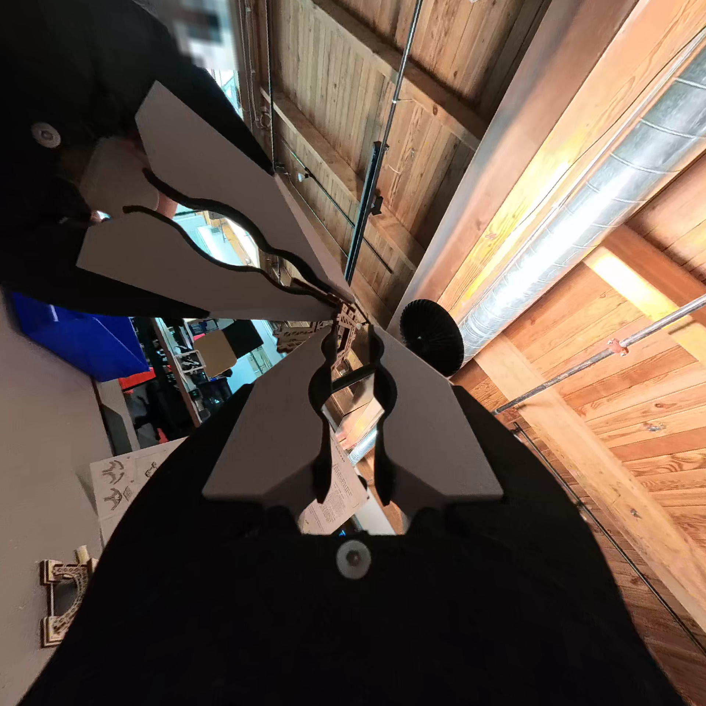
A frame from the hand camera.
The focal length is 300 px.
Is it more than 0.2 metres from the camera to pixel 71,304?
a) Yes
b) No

b

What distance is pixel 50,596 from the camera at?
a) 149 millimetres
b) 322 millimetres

b

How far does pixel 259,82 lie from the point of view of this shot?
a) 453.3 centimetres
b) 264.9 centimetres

a

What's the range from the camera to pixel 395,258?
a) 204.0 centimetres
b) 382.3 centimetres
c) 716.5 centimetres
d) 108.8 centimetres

b

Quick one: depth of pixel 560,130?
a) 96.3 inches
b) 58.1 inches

b

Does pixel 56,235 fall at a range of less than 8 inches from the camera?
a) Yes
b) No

a

